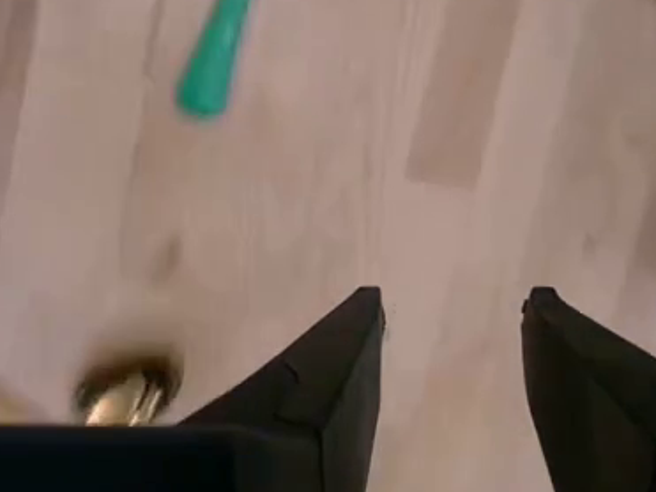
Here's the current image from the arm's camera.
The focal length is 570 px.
### In the camera image, with column numbers increasing leftward, does the teal handle located at (205,85) have a larger or smaller column number than the gripper?
larger

### Suppose the picture is rotated 270 degrees counterclockwise. Is the teal handle located at (205,85) then in the bottom or top half?
top

